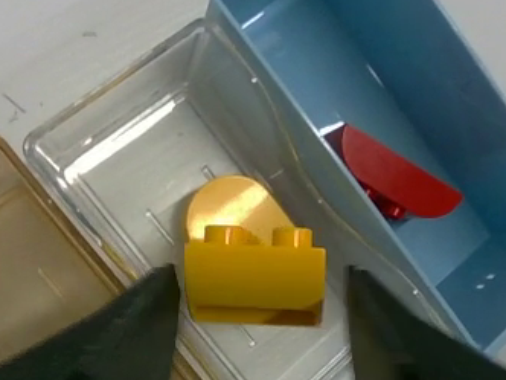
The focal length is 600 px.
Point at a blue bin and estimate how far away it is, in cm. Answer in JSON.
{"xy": [334, 22], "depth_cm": 29.1}
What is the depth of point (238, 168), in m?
0.277
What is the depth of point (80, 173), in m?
0.259
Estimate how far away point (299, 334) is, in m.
0.278
